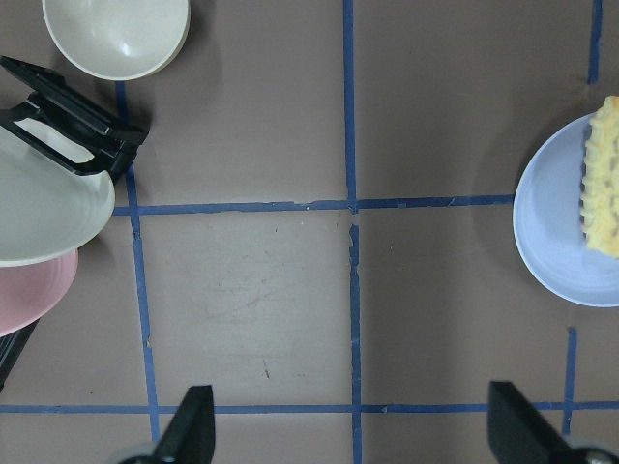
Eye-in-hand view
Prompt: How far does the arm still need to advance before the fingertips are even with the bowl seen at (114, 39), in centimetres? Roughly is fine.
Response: 32 cm.

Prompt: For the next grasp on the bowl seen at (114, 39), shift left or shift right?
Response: Left.

